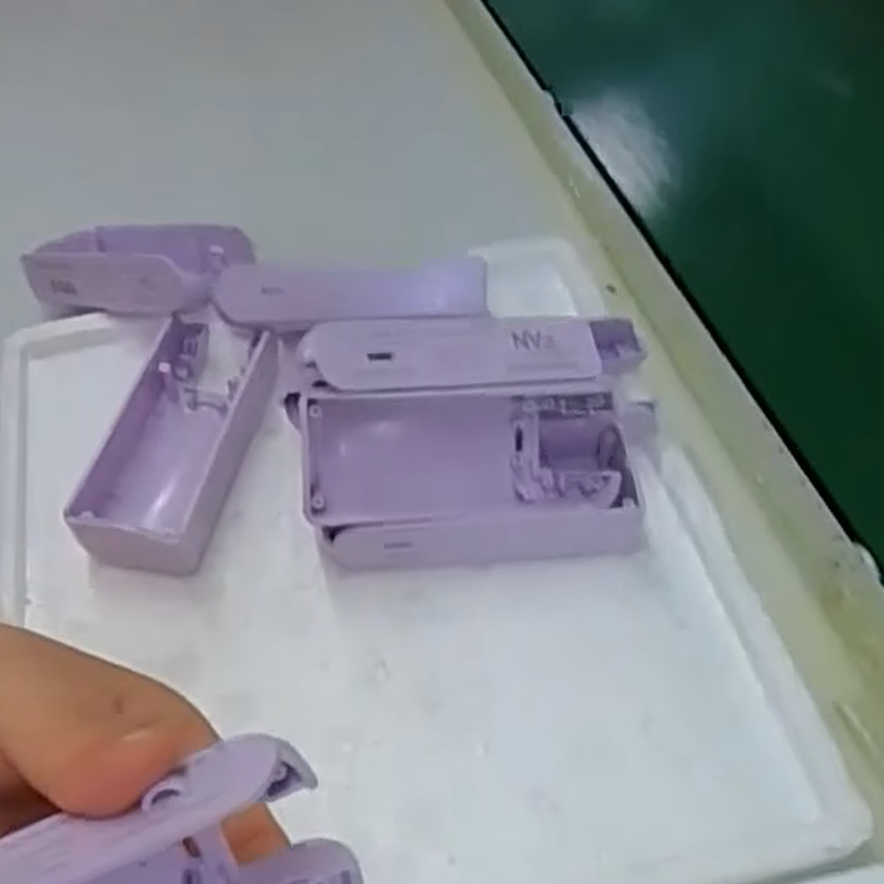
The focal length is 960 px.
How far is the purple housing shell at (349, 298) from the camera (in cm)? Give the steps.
Edge pixels: (211, 300), (486, 289)
Physical span ≈ 10.6 cm
Apparent span = sqrt((486 - 211)^2 + (300 - 289)^2) = 275 px
Depth = focal length * physical span / apparent span = 960 * 10.6 / 275 = 37.0 cm
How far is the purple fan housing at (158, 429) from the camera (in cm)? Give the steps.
Edge pixels: (209, 326), (106, 564)
Physical span ≈ 9.8 cm
Apparent span = sqrt((209 - 106)^2 + (564 - 326)^2) = 259 px
Depth = focal length * physical span / apparent span = 960 * 9.8 / 259 = 36.3 cm
